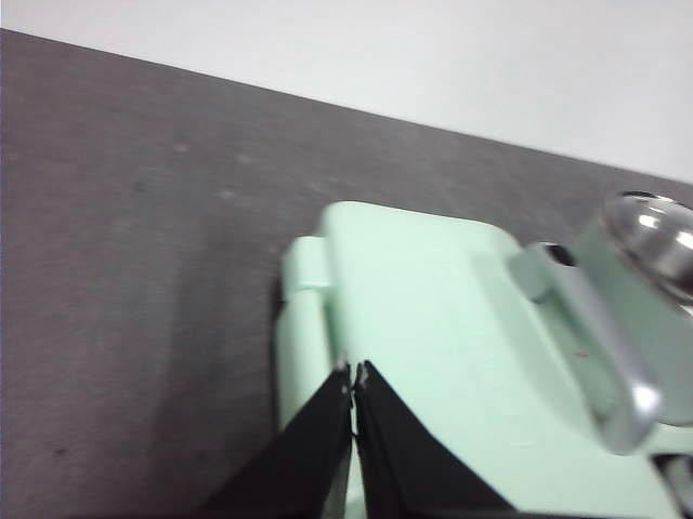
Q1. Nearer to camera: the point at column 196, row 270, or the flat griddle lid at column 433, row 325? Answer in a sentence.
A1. Comparing the point at column 196, row 270 with the flat griddle lid at column 433, row 325, the nearer to the camera is the flat griddle lid at column 433, row 325.

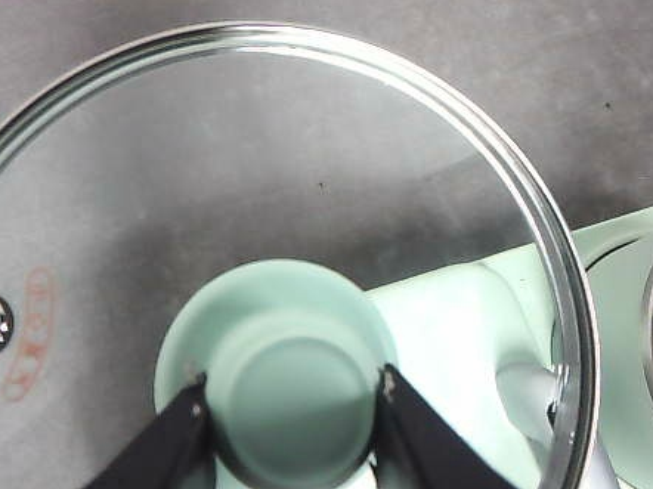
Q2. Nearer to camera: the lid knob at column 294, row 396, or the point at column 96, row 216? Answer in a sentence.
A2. Comparing the lid knob at column 294, row 396 with the point at column 96, row 216, the nearer to the camera is the lid knob at column 294, row 396.

